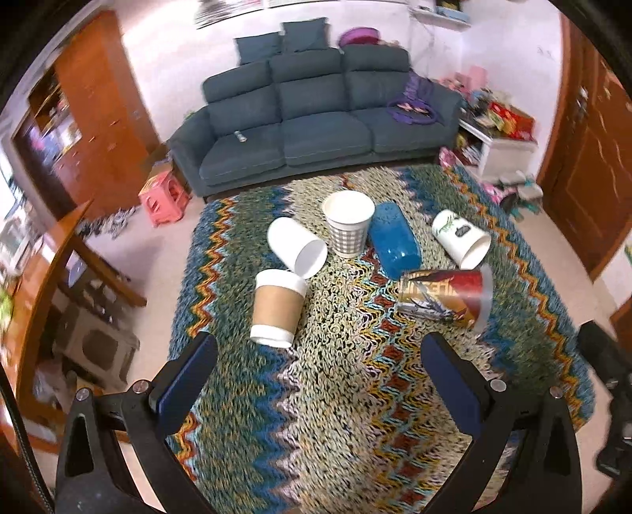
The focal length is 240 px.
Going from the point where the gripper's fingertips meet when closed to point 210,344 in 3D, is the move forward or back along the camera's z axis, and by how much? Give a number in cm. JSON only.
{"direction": "back", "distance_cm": 3.2}

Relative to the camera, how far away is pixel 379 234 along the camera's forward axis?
0.326 metres

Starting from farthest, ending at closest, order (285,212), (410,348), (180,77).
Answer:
(180,77)
(285,212)
(410,348)

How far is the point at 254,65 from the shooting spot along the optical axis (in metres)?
1.352

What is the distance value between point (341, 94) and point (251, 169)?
0.959m

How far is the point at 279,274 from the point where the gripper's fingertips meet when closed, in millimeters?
168

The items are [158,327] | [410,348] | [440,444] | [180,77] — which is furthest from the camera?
[180,77]

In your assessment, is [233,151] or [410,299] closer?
[410,299]

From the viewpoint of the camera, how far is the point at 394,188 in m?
0.479

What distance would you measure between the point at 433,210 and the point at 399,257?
198 mm

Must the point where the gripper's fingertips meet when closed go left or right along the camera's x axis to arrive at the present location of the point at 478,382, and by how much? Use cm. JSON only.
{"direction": "right", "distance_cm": 5.8}

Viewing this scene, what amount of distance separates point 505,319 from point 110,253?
2520mm

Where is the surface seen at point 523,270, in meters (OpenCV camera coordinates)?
(0.359, 0.011, 0.309)

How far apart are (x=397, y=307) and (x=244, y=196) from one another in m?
0.414

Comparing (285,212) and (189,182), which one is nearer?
(285,212)

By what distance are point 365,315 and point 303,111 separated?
5.988 feet

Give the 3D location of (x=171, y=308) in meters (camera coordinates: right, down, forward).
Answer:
(-0.810, 0.244, 1.166)

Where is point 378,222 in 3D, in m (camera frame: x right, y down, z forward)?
(0.086, -0.060, 0.332)

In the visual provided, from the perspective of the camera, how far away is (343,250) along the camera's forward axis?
0.362 meters

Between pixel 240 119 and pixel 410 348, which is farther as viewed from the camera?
pixel 240 119

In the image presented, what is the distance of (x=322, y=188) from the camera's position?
50.2cm

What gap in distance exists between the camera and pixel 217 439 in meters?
0.225

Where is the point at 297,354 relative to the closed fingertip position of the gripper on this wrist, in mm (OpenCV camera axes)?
(-25, 78, 159)

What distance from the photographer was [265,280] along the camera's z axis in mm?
292

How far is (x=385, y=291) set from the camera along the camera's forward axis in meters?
0.329

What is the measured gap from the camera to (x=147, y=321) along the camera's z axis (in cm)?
112.6

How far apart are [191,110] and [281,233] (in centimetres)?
216.2
